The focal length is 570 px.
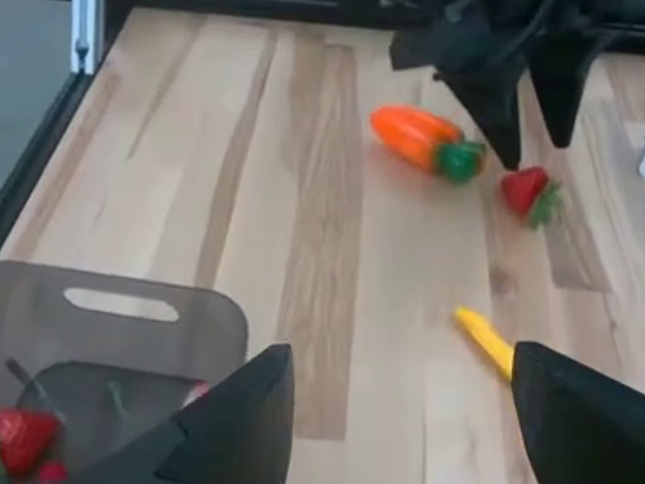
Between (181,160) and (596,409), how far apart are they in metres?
0.396

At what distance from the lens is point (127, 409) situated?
310 millimetres

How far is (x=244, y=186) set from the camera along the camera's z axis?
0.418m

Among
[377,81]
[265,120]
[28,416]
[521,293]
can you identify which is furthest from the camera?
[377,81]

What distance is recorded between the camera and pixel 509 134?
35.9 cm

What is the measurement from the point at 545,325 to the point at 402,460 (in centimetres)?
12.9

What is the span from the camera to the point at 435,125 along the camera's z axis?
1.367 ft

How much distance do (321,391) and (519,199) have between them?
7.83 inches

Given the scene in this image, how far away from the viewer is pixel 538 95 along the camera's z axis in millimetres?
395

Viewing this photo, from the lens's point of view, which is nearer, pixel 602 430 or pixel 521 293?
pixel 602 430

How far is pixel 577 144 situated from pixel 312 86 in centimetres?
22.6

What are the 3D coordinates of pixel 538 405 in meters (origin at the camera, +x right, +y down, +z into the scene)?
(0.036, 0.027, 0.091)

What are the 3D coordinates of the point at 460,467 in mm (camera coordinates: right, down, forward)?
(73, 120, 295)

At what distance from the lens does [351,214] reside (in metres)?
0.405

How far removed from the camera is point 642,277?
1.237 ft

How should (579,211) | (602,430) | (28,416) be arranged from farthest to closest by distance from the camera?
(579,211), (28,416), (602,430)

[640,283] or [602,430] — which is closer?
[602,430]

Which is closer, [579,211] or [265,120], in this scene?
[579,211]

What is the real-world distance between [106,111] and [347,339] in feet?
0.913

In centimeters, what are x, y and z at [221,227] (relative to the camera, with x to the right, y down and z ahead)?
(-6.8, -1.0, 39.5)

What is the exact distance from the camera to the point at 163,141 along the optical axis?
0.447 m

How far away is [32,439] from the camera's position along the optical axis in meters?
0.277

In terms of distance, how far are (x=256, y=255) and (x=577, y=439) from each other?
12.31 inches
